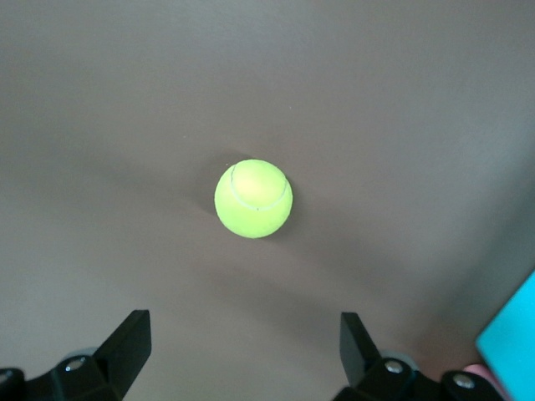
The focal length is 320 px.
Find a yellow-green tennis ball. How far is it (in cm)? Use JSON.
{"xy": [253, 198], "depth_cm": 26.4}
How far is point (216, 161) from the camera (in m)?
0.303
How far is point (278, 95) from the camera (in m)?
0.286
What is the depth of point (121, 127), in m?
0.296
